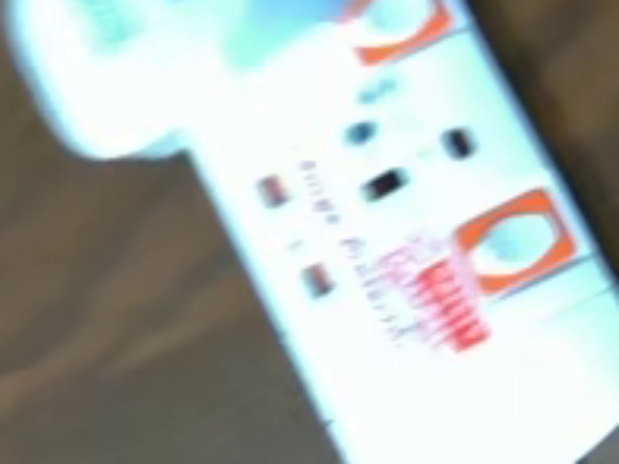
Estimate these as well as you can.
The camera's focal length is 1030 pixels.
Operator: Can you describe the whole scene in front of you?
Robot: A long, pale object with a rounded bulge at one end lies diagonally across a brown surface. It carries small dark parts, squarish frames around pale round shapes, and some blurry reddish markings. The view is blurred and the object looks very bright.
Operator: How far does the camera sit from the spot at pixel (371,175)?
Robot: Approximately 22.4 cm.
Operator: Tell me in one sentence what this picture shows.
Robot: It shows a blurry, brightly lit white object with small parts and coloured markings on it, lying on a brown surface.
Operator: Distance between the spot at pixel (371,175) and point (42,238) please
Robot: Approximately 10.3 cm.
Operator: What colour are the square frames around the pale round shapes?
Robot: The square frames are orange.
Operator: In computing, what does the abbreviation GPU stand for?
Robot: Graphics processing unit
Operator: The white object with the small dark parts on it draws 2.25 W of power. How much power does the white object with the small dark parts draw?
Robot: The white object draws 2.25 W of power.
